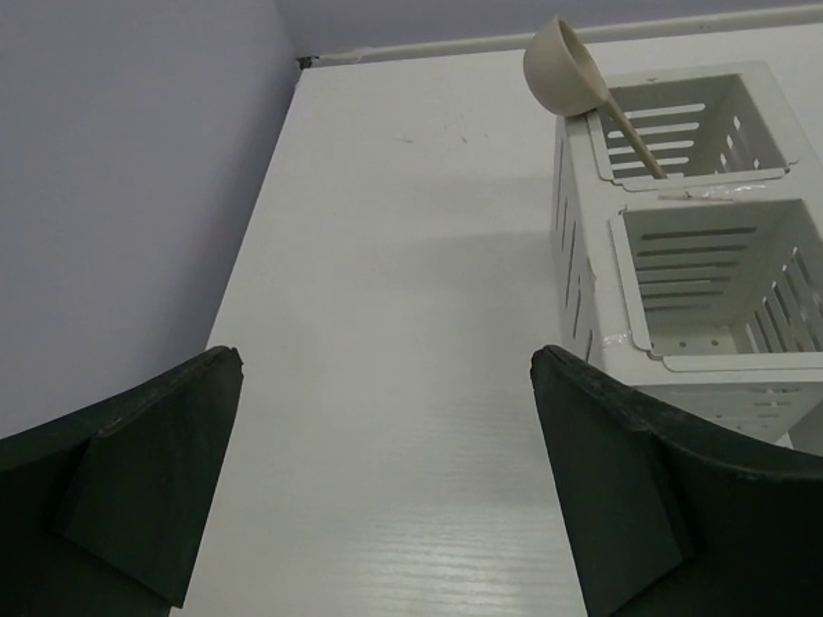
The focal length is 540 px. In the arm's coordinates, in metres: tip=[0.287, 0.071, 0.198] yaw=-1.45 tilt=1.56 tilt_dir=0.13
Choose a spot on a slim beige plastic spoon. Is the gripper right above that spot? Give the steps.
Slim beige plastic spoon: at (561, 72)
Spot straight below the gripper: (455, 532)
Gap right in the image: about 0.080 m
Gap up in the image: about 0.171 m
Image right, in the arm's axes = (cos(yaw), sin(yaw)) = (cos(-1.45), sin(-1.45)) = (0.121, -0.993)
Image up, in the arm's axes = (-sin(yaw), cos(yaw)) = (0.993, 0.121)
Move = gap right * image right + gap up * image up = 0.080 * (0.121, -0.993) + 0.171 * (0.993, 0.121) = (0.179, -0.059) m
Goal = tip + move = (0.287, 0.071) + (0.179, -0.059) = (0.466, 0.012) m
Distance to move = sqrt(0.179^2 + (-0.059)^2) = 0.188 m
Lined up (within 0.02 m)? 0.188 >= 0.02, so no
